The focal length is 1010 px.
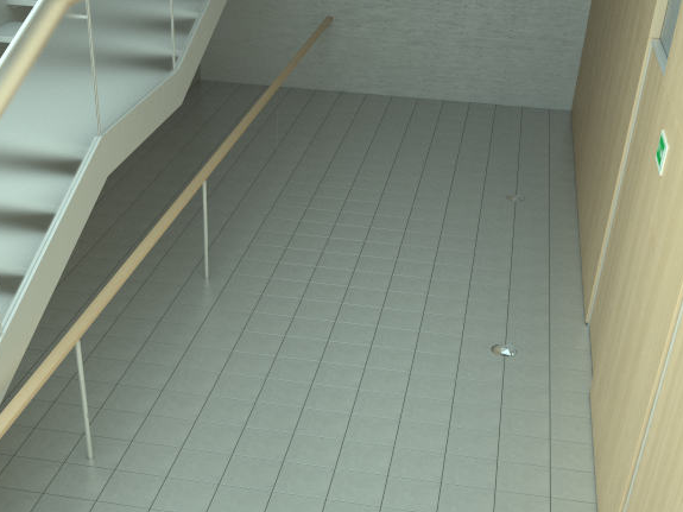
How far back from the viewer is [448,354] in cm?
745

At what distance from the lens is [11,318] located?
16.7 ft

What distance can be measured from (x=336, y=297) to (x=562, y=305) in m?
1.80

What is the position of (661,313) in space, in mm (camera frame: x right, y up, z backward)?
(1517, -281, -4957)

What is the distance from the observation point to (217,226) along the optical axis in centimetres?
948

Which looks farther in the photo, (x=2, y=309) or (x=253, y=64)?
(x=253, y=64)

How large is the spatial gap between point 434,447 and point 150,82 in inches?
120

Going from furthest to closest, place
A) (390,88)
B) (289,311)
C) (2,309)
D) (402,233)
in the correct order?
(390,88) → (402,233) → (289,311) → (2,309)

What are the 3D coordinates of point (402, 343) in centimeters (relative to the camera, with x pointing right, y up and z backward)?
(45, -65, -756)

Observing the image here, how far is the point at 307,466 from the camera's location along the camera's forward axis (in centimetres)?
604

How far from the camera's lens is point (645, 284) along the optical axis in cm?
555

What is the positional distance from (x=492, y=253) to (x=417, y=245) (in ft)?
2.16

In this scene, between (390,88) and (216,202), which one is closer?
(216,202)

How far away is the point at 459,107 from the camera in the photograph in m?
13.3

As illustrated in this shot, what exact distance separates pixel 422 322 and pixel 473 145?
4466 millimetres

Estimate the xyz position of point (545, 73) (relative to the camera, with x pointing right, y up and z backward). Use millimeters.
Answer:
(2447, 2092, -13271)

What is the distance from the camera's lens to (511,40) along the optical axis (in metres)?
13.2

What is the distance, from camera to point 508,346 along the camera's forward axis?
761 centimetres

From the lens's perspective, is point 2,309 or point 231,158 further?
point 231,158

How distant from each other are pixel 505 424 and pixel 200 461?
2.02 m

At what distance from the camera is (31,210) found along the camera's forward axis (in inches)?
209

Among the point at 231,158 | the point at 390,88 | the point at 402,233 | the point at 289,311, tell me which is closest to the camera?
the point at 289,311

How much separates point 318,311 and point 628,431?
3.26 m
